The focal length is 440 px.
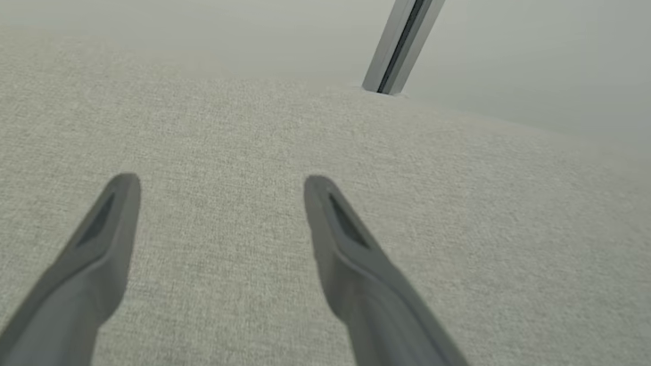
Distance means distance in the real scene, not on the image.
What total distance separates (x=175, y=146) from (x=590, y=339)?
244 mm

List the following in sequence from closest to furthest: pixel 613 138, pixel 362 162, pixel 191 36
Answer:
1. pixel 362 162
2. pixel 191 36
3. pixel 613 138

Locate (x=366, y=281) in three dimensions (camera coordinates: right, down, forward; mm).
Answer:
(7, 17, 78)

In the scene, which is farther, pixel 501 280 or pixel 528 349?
pixel 501 280

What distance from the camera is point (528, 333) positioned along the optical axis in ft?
0.761

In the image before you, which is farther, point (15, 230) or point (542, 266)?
point (542, 266)

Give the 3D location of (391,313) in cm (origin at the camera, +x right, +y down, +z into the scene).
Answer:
(1.0, 2.1, 7.4)

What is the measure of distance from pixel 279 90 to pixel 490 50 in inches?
18.96

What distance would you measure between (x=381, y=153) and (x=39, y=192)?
0.226m

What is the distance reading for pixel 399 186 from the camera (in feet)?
0.977

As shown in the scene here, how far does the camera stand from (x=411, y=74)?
0.759m

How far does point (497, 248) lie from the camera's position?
276 mm

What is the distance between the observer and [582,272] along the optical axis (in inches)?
11.10

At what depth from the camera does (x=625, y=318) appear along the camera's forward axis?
0.857ft

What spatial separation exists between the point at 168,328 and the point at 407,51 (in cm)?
65.8

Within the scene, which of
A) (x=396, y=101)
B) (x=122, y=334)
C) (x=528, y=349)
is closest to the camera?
(x=122, y=334)

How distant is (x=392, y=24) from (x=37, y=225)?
2.034 feet

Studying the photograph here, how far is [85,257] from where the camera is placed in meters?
0.071

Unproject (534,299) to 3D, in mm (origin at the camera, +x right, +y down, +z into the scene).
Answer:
(105, 60, 251)

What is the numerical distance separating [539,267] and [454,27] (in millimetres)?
532

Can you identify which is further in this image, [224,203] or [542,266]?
[542,266]

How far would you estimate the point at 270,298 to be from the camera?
19.9cm

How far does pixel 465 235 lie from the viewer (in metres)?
0.276
